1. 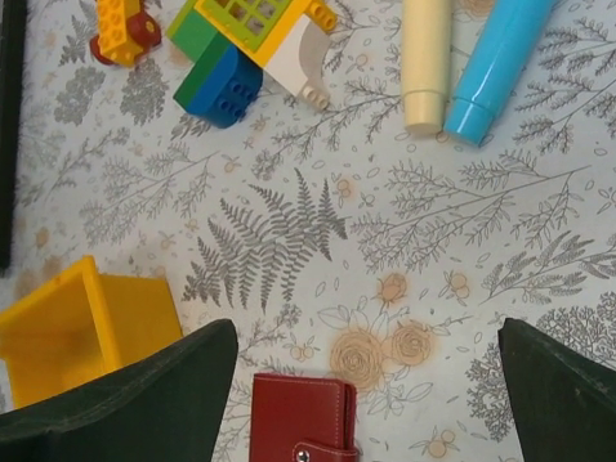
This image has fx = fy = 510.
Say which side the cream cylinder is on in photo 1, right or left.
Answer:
right
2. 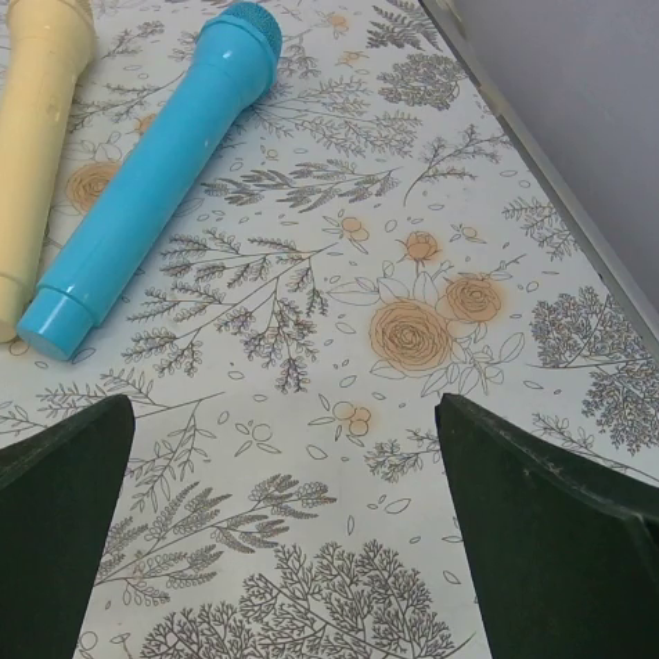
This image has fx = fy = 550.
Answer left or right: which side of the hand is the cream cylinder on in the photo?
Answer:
left
